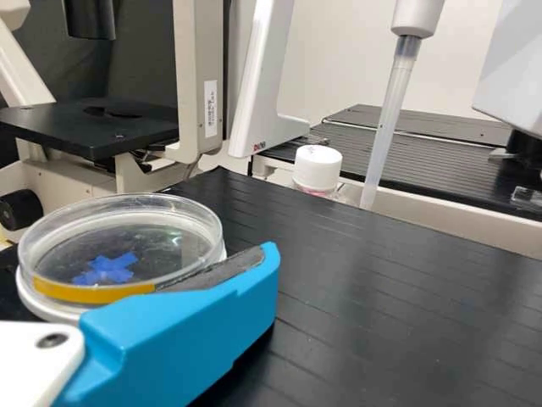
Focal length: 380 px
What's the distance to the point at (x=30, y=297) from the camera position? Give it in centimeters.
17.3cm
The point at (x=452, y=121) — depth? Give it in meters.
0.729m
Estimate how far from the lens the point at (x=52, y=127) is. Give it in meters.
0.430m
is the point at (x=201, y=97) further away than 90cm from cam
No
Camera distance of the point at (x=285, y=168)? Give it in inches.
17.1in
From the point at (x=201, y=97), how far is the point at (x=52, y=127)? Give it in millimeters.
189mm
